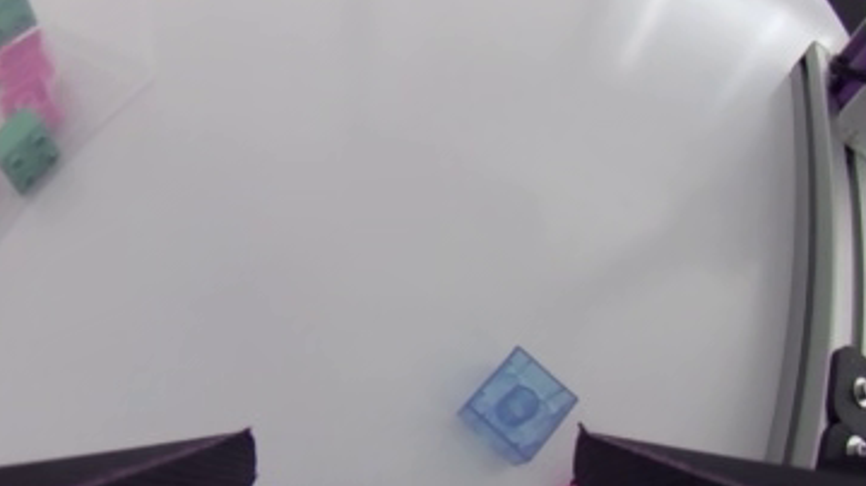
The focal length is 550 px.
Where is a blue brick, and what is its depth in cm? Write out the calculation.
Location: (518, 407)
Edge pixels: (488, 381), (550, 435)
Apparent span = sqrt((550 - 488)^2 + (435 - 381)^2) = 82 px
True span ≈ 3.1 cm
Depth = focal length * true span / apparent span = 550 * 3.1 / 82 = 20.8 cm
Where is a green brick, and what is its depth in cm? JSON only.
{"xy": [20, 147], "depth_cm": 20.9}
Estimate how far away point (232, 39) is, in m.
0.28
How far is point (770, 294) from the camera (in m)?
0.25
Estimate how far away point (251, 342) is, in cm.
21.7
